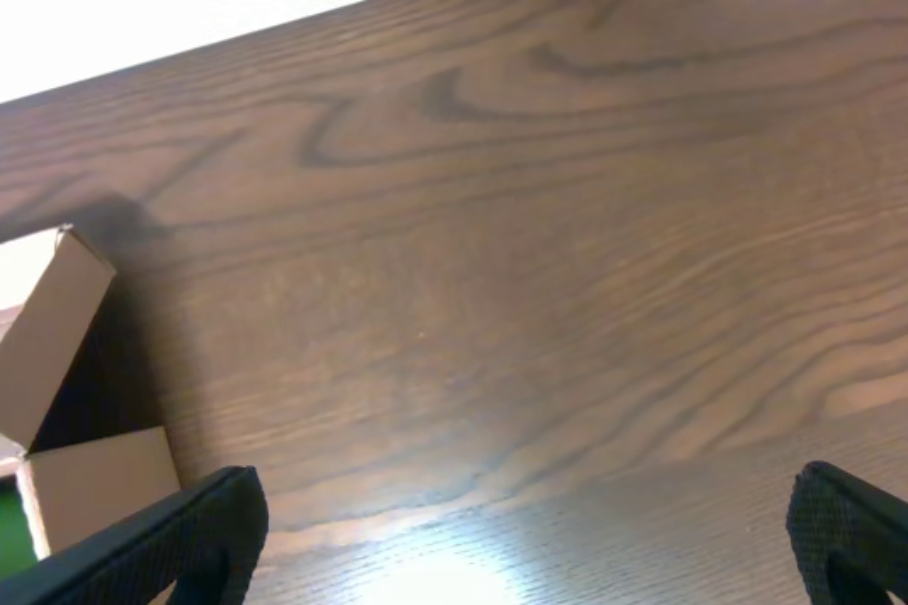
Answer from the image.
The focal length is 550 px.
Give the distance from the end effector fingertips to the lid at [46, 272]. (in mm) ~345 millimeters
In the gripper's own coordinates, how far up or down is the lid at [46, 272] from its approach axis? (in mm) down by 40 millimeters
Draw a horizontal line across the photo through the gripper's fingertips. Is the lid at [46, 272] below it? no
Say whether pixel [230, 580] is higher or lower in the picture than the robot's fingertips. lower
